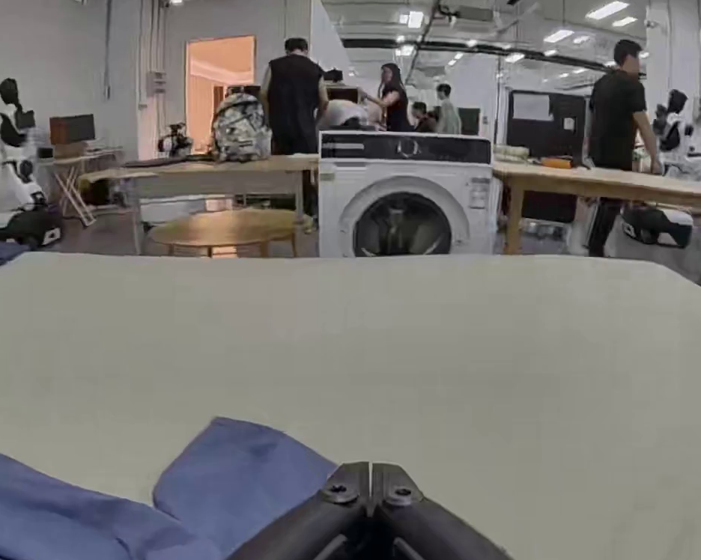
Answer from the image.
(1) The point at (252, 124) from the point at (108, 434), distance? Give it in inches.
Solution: about 55.6 inches
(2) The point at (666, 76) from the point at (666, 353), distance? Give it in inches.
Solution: about 261.2 inches
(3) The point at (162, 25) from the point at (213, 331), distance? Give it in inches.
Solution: about 264.6 inches
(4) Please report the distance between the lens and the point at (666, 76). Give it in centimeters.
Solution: about 463.5 centimeters
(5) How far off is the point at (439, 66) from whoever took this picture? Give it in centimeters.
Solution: about 736.4 centimeters
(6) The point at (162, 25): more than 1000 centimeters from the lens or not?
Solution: no
